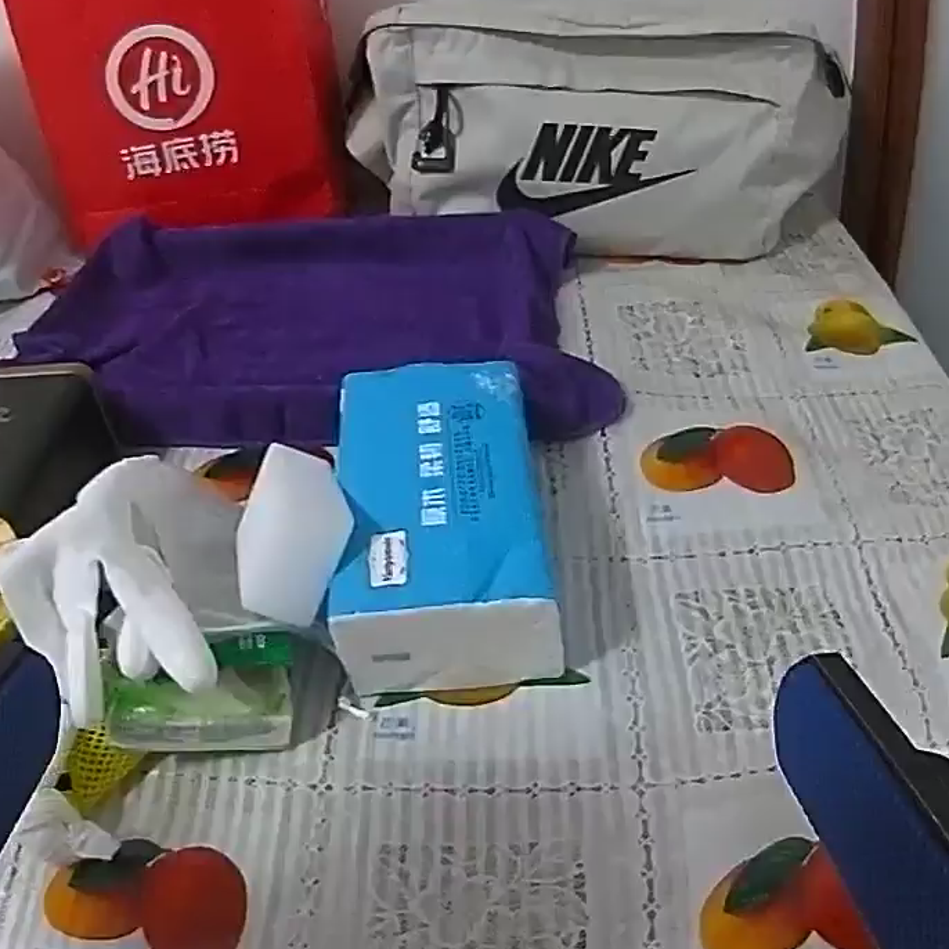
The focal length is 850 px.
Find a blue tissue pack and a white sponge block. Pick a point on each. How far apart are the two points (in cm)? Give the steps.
Blue tissue pack: at (440, 591), depth: about 31.4 cm
White sponge block: at (295, 529), depth: about 32.3 cm
Difference across the image: about 6.0 cm
Depth difference = 32.3 - 31.4 = 0.9 cm
Straight-line distance = sqrt(difference across the image^2 + depth difference^2) = sqrt(6.0^2 + 0.9^2) = 6.1 cm
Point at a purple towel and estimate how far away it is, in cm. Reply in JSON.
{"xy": [217, 335], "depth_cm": 56.8}
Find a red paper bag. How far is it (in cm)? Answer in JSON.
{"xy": [179, 60], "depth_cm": 57.4}
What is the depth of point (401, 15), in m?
0.566
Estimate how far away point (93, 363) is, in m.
0.553
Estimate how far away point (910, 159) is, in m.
0.674
